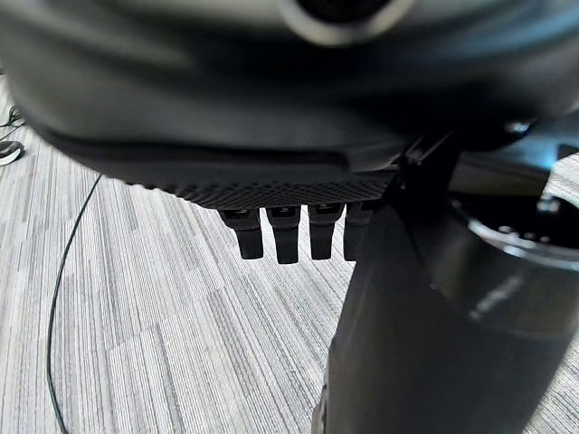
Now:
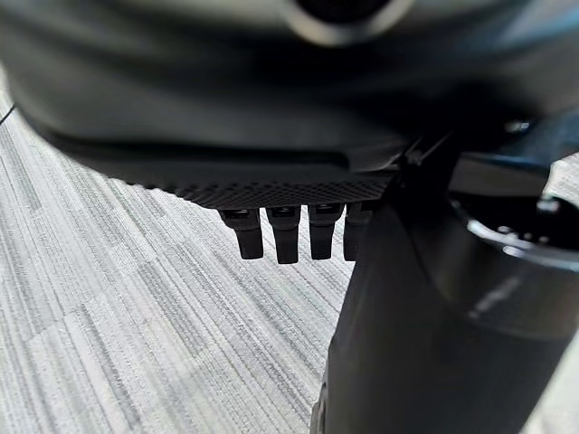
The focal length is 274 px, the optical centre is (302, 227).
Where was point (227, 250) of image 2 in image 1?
[288, 289]
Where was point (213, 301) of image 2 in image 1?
[269, 341]
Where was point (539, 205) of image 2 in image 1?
on the gripper
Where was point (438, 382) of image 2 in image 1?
on the gripper
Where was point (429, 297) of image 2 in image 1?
on the gripper
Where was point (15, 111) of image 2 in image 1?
hidden
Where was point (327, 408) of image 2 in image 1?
on the gripper
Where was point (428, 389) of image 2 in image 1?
on the gripper
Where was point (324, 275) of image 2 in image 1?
hidden
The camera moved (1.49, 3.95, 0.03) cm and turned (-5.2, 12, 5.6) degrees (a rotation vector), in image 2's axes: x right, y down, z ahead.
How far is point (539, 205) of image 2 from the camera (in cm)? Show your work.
In image 1: it moves with the camera, so can't triangulate
Estimated depth ≈ 5.4 cm
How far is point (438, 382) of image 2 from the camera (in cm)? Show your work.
In image 1: it moves with the camera, so can't triangulate
Estimated depth ≈ 6.3 cm
